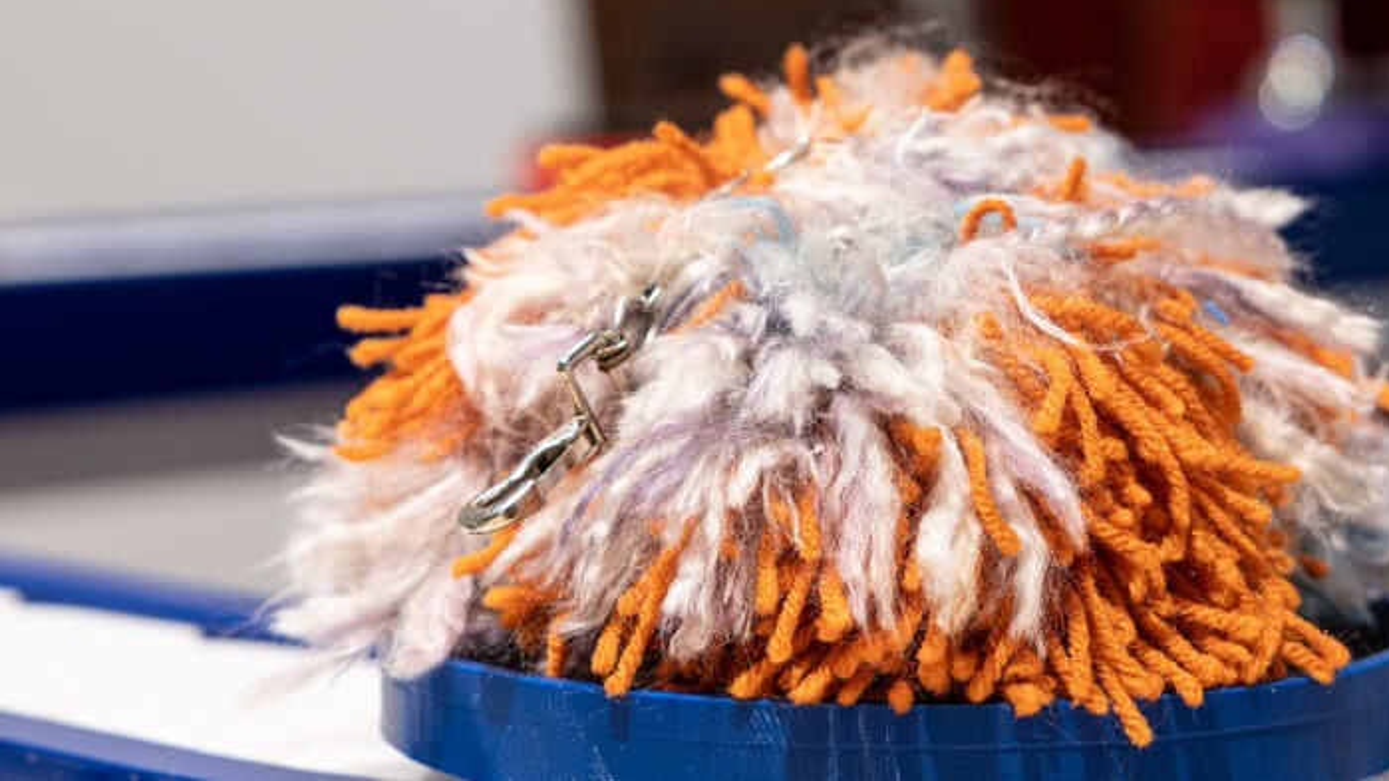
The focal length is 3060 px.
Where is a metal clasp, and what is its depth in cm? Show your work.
Position in the image: (573, 432)
Edges: (489, 533), (656, 285)
Apparent size = √((656 − 489)² + (533 − 285)²) = 299 px
True size ≈ 3.5 cm
Depth = focal length × true size / apparent size = 3060 × 3.5 / 299 = 35.8 cm
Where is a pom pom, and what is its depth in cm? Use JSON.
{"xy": [873, 416], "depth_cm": 34.7}
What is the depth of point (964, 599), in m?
0.337
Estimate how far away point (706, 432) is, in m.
0.347
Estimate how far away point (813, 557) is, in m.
0.339
